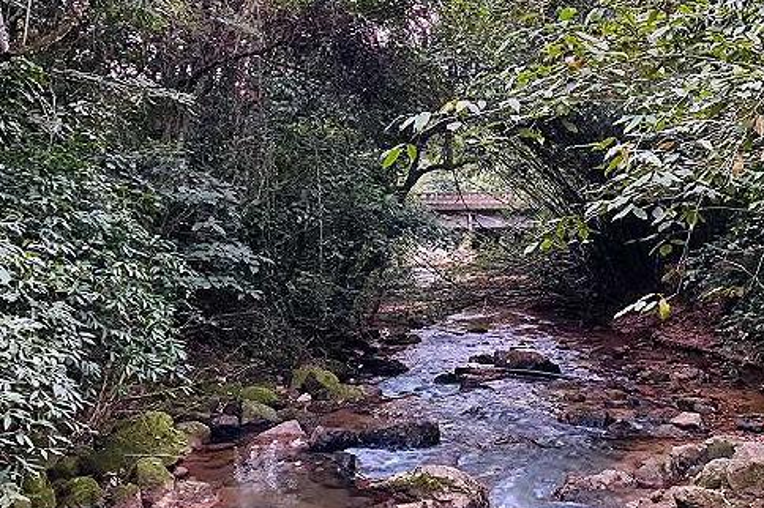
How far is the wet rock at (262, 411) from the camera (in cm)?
612.1
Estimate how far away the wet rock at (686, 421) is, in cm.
602.1
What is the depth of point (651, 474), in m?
4.96
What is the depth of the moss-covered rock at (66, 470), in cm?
441.0
